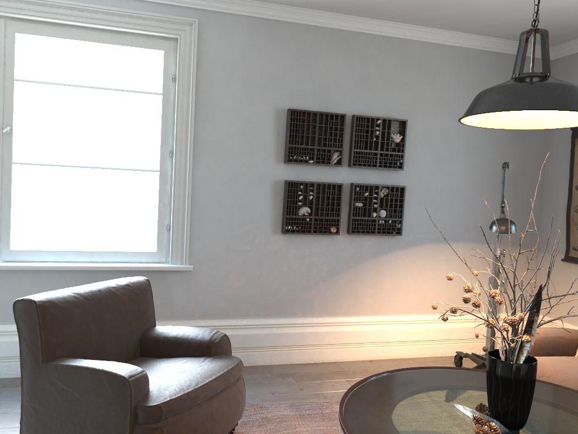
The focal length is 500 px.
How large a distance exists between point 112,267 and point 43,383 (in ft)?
4.19

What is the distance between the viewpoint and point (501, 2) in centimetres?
349

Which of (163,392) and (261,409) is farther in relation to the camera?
(261,409)

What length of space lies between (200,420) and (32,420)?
812 mm

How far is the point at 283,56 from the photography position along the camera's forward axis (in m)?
3.84

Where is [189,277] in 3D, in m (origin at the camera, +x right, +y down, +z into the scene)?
(-0.74, 0.48, 3.73)

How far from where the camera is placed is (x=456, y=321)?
14.3 feet

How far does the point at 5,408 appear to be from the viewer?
2.95m

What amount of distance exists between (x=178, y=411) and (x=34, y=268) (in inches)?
70.9

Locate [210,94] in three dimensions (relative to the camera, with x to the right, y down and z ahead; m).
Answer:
(-0.58, -0.88, 3.70)

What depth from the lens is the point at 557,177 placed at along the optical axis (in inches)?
174

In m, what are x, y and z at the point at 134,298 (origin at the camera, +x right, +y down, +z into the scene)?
(-0.88, 0.49, 2.87)

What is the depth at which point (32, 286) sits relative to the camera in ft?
11.3

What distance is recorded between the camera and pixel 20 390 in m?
3.20

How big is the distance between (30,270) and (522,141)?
413 cm

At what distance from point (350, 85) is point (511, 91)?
92.9 inches

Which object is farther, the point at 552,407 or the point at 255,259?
the point at 255,259

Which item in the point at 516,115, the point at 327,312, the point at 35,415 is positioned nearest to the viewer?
the point at 516,115

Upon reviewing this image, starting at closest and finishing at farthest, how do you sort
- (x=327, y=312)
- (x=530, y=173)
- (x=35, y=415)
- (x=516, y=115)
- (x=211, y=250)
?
(x=516, y=115) → (x=35, y=415) → (x=211, y=250) → (x=327, y=312) → (x=530, y=173)

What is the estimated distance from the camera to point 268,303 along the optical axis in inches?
154

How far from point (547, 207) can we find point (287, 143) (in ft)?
8.15

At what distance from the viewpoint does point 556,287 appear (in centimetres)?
438

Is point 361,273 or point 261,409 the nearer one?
point 261,409
